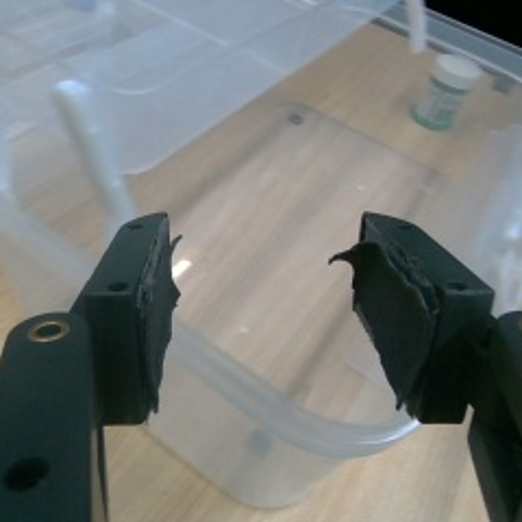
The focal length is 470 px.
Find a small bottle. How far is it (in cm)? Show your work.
Pixel: (440, 103)
Opposite edges: (428, 83), (461, 100)
Span in the image = √((461 − 428)² + (100 − 83)²) = 37 px
True span ≈ 3.2 cm
Distance = focal length × true span / span in the image = 470 × 3.2 / 37 = 40.6 cm
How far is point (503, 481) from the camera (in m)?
0.068
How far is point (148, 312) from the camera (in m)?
0.085
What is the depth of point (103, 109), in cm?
13.0
